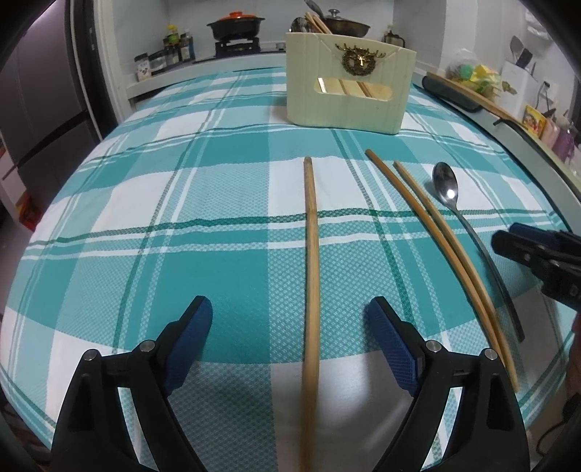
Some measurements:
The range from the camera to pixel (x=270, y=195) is 171 millimetres.
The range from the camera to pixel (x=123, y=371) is 54 millimetres.
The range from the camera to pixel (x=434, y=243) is 140 millimetres.
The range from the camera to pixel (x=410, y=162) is 209 millimetres.
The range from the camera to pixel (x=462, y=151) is 245 millimetres.
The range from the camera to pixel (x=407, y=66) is 175 millimetres.
